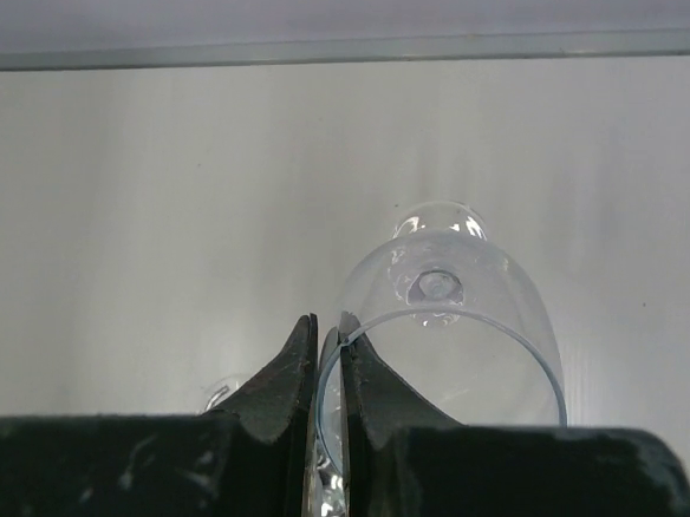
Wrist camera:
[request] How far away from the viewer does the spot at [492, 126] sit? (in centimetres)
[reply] 48.4 cm.
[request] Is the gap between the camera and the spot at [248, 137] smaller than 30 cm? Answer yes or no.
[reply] No.
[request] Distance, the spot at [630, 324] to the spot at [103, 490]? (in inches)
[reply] 19.6 in.
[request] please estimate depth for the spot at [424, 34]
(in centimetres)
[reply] 51.7 cm.
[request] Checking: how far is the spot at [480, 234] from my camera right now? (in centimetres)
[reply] 47.2 cm.
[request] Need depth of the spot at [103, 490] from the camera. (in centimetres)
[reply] 3.1 cm.
